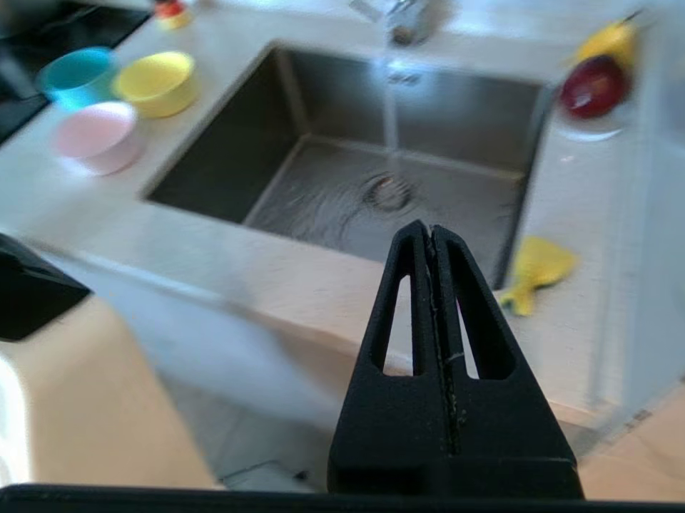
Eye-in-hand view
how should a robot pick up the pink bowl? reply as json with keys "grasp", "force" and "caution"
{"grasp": "pinch the rim with one finger inside and one outside", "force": "gentle", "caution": "avoid bumping the bowls next to it"}

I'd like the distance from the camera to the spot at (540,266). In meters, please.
The z-distance from the camera to the spot at (540,266) is 0.481 m.

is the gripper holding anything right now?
no, its black fingers are closed together with nothing between them.

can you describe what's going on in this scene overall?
it's a kitchen counter with a metal sink, and the tap is running water down into the drain. a few colorful bowls sit on the left side, and on the right there's a crumpled yellow item on the counter with some red and yellow fruit-like things farther back. the black gripper is in the foreground, in front of the sink.

